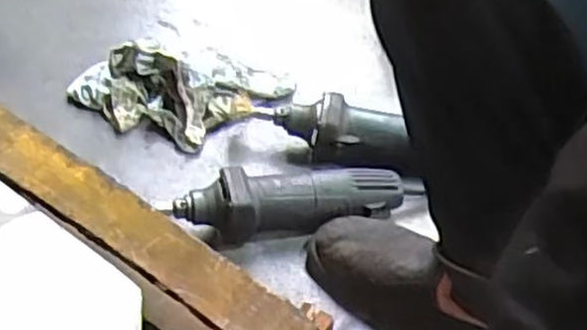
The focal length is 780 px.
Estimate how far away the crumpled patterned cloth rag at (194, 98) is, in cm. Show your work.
Edges: (66, 92), (294, 85)
Actual size ≈ 28.4 cm
Size in the image = √((294 − 66)² + (92 − 85)²) = 228 px
Distance from the camera = focal length × actual size / size in the image = 780 × 28.4 / 228 = 97.2 cm
